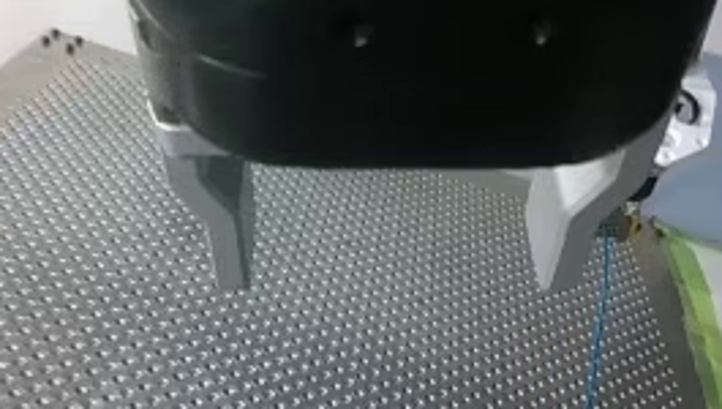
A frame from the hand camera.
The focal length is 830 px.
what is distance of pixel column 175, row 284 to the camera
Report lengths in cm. Depth: 70.9 cm.
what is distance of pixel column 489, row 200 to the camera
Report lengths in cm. Depth: 101.0 cm.
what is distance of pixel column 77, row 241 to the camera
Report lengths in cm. Depth: 71.7 cm.
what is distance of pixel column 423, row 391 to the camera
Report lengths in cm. Depth: 68.9 cm.
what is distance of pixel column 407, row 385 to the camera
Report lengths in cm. Depth: 68.7 cm.
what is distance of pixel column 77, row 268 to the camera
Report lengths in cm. Depth: 68.8 cm.
